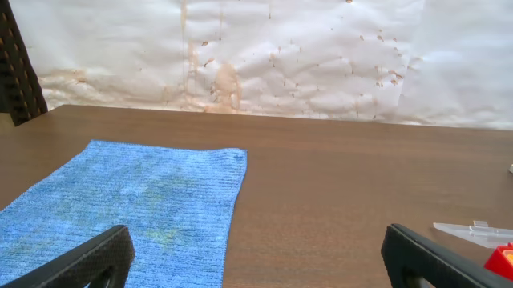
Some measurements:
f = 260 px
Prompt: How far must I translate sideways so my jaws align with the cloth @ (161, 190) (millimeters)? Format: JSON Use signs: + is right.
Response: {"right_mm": -144}

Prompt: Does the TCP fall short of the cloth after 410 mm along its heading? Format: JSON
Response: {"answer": false}

